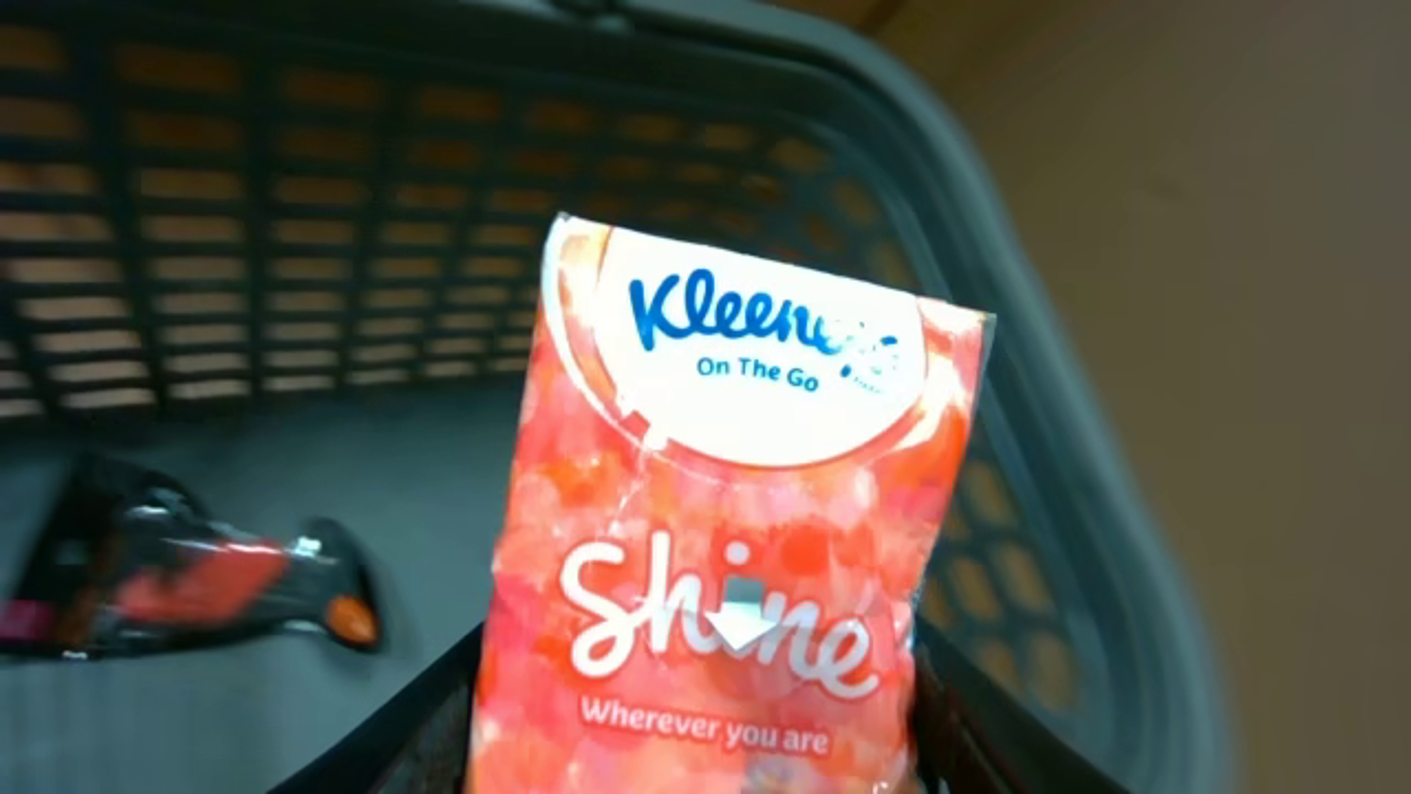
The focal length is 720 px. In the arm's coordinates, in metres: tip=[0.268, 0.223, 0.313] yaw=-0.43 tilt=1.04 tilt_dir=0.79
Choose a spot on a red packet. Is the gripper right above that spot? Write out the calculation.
Red packet: pixel (746, 411)
Going straight down, the gripper lands at: (699, 651)
Gap right in the image ≈ -0.011 m, after correcting for the viewing angle (in raw pixels, the point is right of the landing spot)
Gap up in the image ≈ 0.020 m
Image right, in the arm's axes = (cos(yaw), sin(yaw)) = (cos(-0.43), sin(-0.43)) = (0.909, -0.417)
Image up, in the arm's axes = (-sin(yaw), cos(yaw)) = (0.417, 0.909)
Move = gap right · image right + gap up · image up = -0.011 · (0.909, -0.417) + 0.020 · (0.417, 0.909) = (-0.002, 0.023) m
New position = tip + move = (0.268, 0.223) + (-0.002, 0.023) = (0.266, 0.246) m
Distance to move = √((-0.002)² + 0.023²) = 0.023 m
Lined up (within 0.02 m)? 0.023 ≥ 0.02, so no
